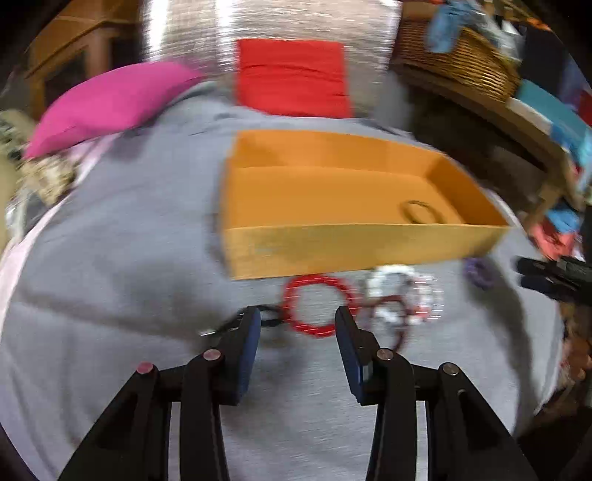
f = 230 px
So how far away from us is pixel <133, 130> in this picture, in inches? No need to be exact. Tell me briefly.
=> Pixel <133, 130> has a depth from the camera of 13 inches.
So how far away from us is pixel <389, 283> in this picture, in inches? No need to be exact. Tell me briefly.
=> Pixel <389, 283> has a depth from the camera of 8 inches.
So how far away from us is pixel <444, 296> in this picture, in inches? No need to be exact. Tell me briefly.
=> Pixel <444, 296> has a depth from the camera of 8 inches.
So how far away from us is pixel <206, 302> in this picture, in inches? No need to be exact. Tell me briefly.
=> Pixel <206, 302> has a depth from the camera of 7 inches.
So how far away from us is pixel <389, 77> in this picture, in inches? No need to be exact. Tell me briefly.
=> Pixel <389, 77> has a depth from the camera of 29 inches.
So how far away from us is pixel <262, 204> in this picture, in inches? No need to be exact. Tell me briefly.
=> Pixel <262, 204> has a depth from the camera of 10 inches.
